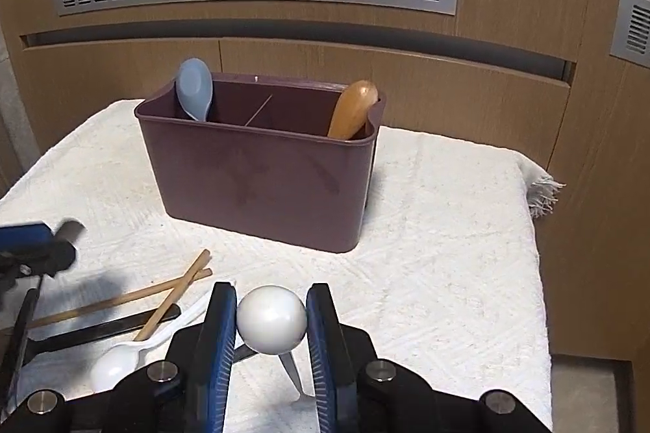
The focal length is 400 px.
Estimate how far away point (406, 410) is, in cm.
6.2
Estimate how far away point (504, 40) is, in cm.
36.0
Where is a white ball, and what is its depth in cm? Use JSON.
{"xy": [271, 313], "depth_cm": 10.6}
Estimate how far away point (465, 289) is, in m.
0.271
